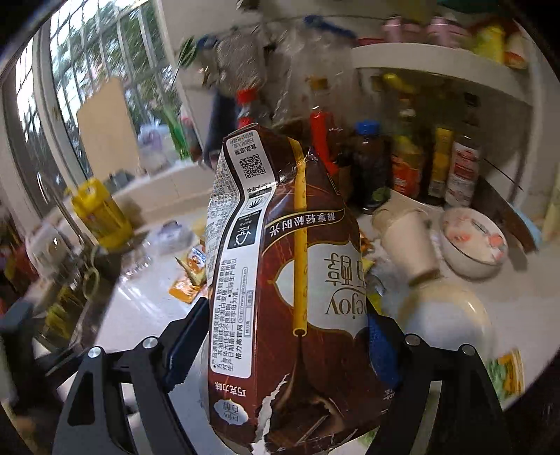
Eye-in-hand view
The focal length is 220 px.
Question: What distance separates the spot at pixel [384, 313] from the camera (mm)? Number only.
Answer: 242

Question: camera to the spot at pixel [182, 136] distance pls
Report lengths in mm. Number only.
Answer: 495

Question: The spot at pixel [447, 272] or the spot at pixel [429, 186]: which one is nearer the camera?
Answer: spot at pixel [447, 272]

Question: How far from the camera would you say the spot at pixel [123, 287] is (mm)? Number only.
Answer: 380

Question: Calculate the distance from the spot at pixel [182, 136] to the spot at pixel [329, 130]. Report lengths in mm. Number only.
Answer: 405

Question: What's the z-distance of the spot at pixel [329, 130] from the camera (mm)? Number only.
Answer: 326

Question: How far does the spot at pixel [384, 313] sit from the spot at pixel [447, 272] (mm)? Number only.
Answer: 132

Question: I want to know how far the spot at pixel [428, 116] is from the camera. Report lengths in mm. Number only.
Answer: 268

